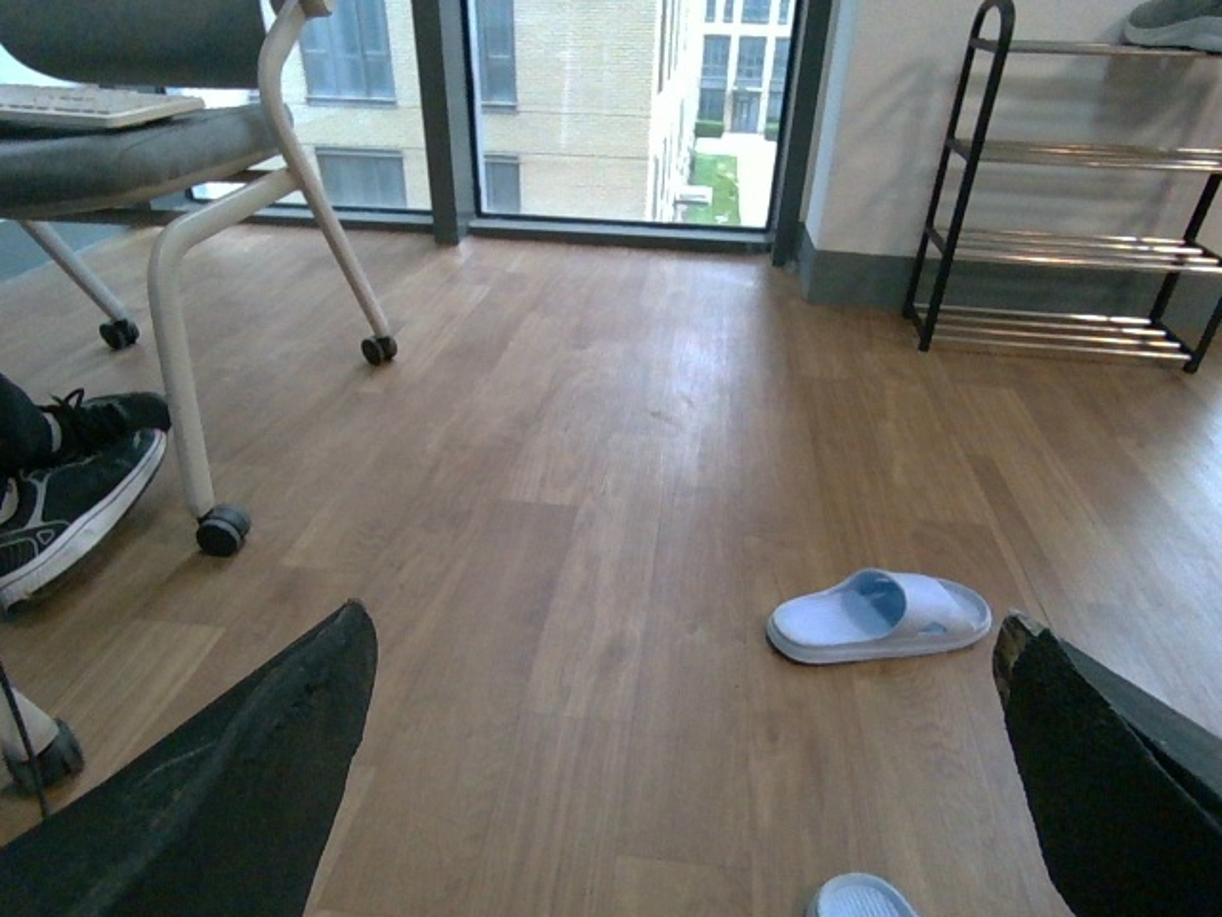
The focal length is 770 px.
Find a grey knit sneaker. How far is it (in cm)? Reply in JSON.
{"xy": [1173, 33], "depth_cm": 128.4}
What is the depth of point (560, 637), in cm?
80.6
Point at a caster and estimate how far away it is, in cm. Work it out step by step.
Location: (222, 530)
Opposite edges: (223, 505), (223, 556)
Size in pixels = 556 - 505 = 51 px
Physical size ≈ 6.3 cm
Depth = focal length × physical size / size in pixels = 770 × 6.3 / 51 = 95.1 cm
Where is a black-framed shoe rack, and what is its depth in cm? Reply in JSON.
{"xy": [1114, 335], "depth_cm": 154.3}
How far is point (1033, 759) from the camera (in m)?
0.09
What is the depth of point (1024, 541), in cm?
94.7
